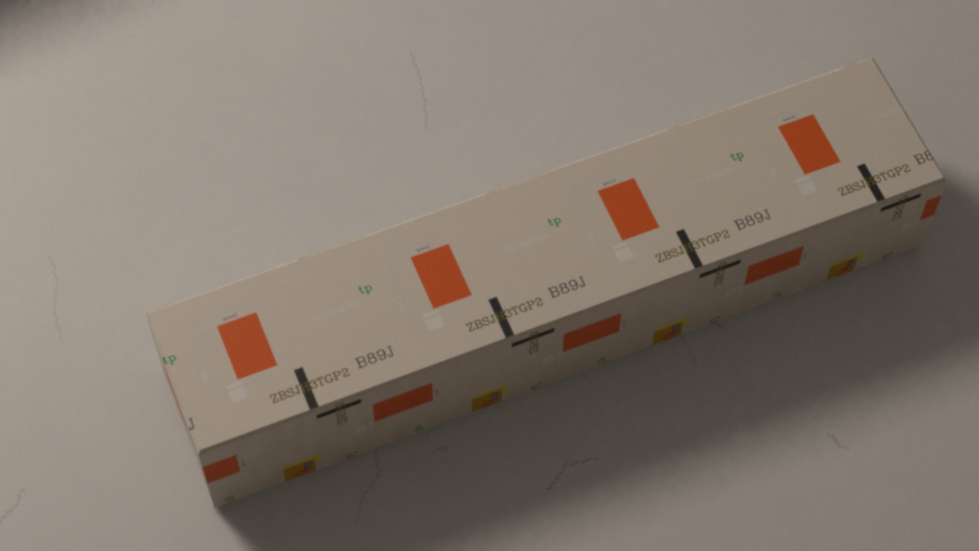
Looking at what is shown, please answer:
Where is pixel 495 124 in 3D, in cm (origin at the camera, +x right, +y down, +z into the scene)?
(0.2, -4.2, 58.6)

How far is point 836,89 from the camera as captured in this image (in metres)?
0.550

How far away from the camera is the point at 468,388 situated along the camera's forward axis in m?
0.529

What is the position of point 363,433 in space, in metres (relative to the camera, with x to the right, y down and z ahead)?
(-0.032, 0.040, 0.527)

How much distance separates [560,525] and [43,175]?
0.175m

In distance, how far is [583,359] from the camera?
54.2 centimetres

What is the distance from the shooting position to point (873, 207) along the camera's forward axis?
0.533m

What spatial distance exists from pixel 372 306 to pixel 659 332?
79 millimetres

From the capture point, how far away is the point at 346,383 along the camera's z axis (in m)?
0.509

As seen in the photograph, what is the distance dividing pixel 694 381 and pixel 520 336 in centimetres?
5.8

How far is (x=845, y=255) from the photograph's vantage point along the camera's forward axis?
0.552 meters

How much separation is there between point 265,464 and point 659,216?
11.7 cm

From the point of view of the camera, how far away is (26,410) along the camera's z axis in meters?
0.544

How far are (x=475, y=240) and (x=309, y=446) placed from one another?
0.218 ft

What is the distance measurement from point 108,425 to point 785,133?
0.191m

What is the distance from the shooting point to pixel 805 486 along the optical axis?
0.533 metres

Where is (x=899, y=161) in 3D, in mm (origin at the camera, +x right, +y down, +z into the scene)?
(106, -29, 539)

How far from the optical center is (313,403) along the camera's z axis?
506 mm
